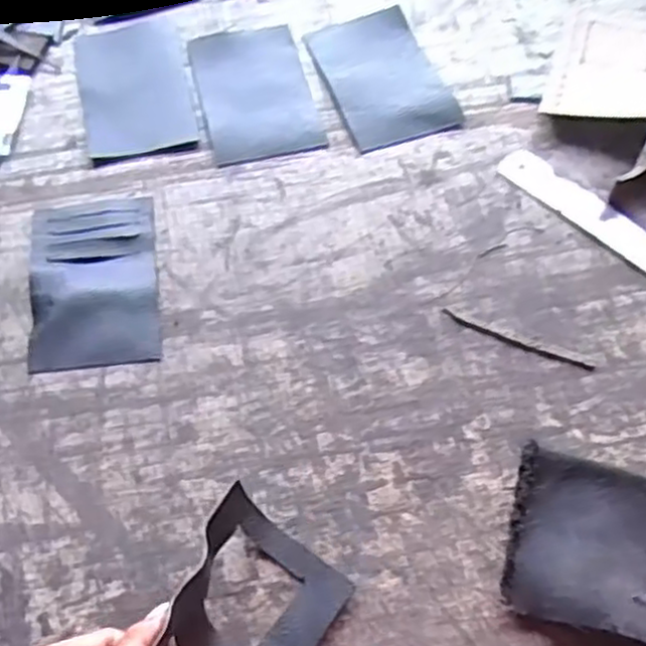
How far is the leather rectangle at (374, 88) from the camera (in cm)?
53.0
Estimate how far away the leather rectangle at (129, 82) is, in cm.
53.4
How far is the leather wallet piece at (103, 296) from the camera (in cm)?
45.8
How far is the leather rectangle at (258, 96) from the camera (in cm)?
52.9
